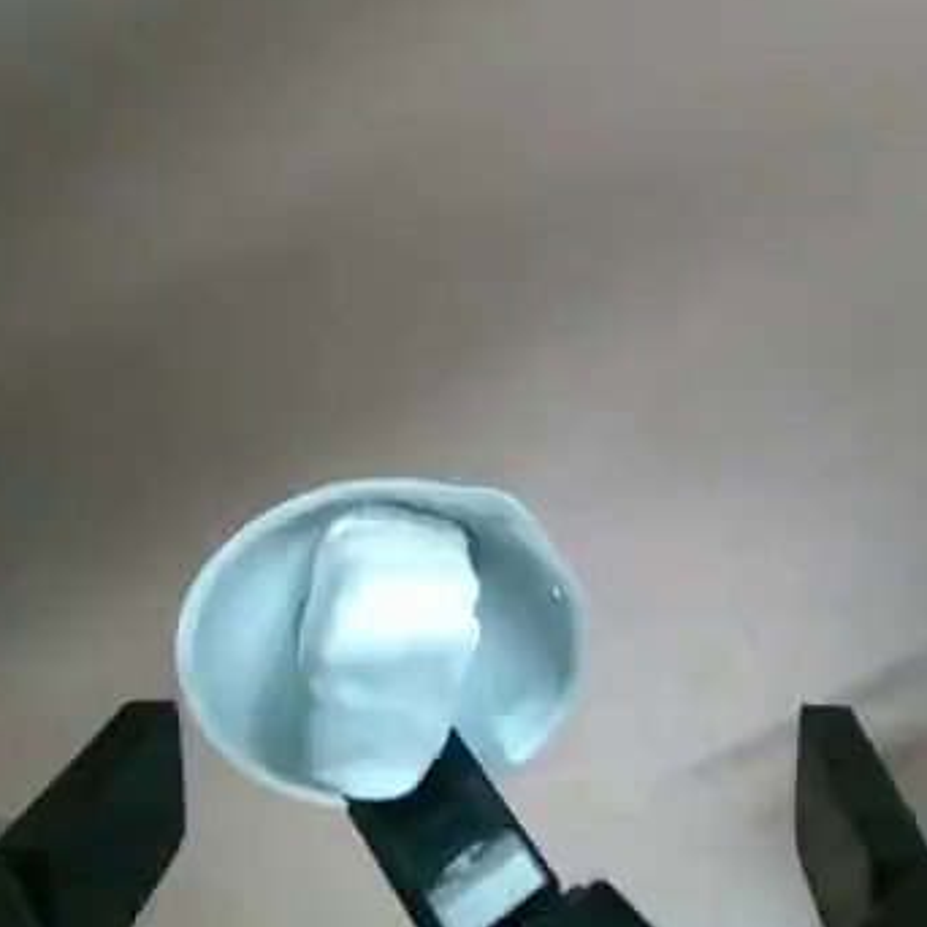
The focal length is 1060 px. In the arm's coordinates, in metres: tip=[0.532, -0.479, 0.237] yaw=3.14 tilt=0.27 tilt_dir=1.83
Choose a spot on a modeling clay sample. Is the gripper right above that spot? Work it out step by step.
Modeling clay sample: at (388, 643)
Going straight down, the gripper lands at: (493, 514)
Offset right in the picture ≈ -0.020 m
Offset up in the picture ≈ -0.012 m
Picture right, in the arm's axes = (cos(yaw), sin(yaw)) = (cos(3.14), sin(3.14)) = (-1.000, 0.002)
Picture up, in the arm's axes = (-sin(yaw), cos(yaw)) = (-0.002, -1.000)
Move = offset right × picture right + offset up × picture up = -0.020 × (-1.000, 0.002) + (-0.012) × (-0.002, -1.000) = (0.020, 0.012) m
Goal = tip + move = (0.532, -0.479) + (0.020, 0.012) = (0.552, -0.467) m
Length of the move = √(0.020² + 0.012²) = 0.023 m
Lined up (within 0.02 m)? 0.023 ≥ 0.02, so no
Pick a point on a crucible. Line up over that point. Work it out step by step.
Crucible: at (237, 654)
Going straight down, the gripper lands at: (493, 514)
Offset right in the picture ≈ -0.050 m
Offset up in the picture ≈ -0.019 m
Picture right, in the arm's axes = (cos(yaw), sin(yaw)) = (cos(3.14), sin(3.14)) = (-1.000, 0.002)
Picture up, in the arm's axes = (-sin(yaw), cos(yaw)) = (-0.002, -1.000)
Move = offset right × picture right + offset up × picture up = -0.050 × (-1.000, 0.002) + (-0.019) × (-0.002, -1.000) = (0.050, 0.019) m
Goal = tip + move = (0.532, -0.479) + (0.050, 0.019) = (0.582, -0.460) m
Length of the move = √(0.050² + 0.019²) = 0.053 m
Lined up before moving (within 0.02 m)? 0.053 ≥ 0.02, so no
